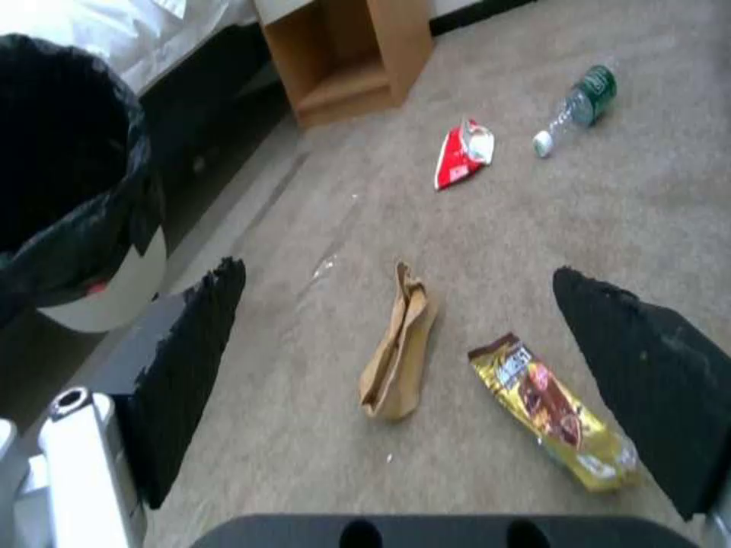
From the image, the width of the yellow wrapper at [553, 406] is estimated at 6cm.
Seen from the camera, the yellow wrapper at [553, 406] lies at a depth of 40cm.
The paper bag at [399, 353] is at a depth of 47cm.
